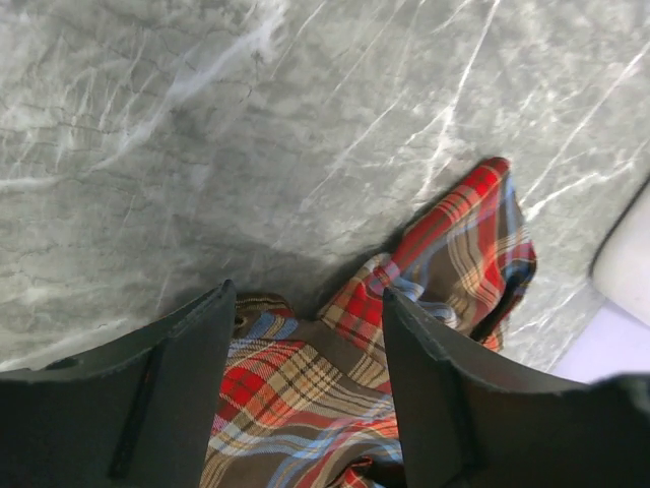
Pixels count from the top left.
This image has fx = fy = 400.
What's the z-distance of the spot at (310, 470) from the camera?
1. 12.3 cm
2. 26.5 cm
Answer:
2
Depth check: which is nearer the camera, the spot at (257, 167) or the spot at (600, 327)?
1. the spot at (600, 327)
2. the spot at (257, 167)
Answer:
2
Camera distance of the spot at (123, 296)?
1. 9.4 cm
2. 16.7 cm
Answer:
2
